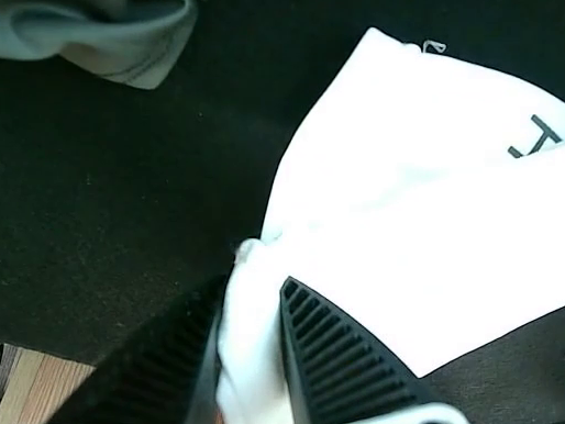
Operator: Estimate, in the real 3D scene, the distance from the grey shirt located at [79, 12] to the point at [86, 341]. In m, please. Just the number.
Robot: 0.15
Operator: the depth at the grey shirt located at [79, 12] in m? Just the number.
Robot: 0.17
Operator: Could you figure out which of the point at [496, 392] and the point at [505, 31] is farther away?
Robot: point at [496, 392]
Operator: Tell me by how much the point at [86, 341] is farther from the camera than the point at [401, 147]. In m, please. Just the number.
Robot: 0.07
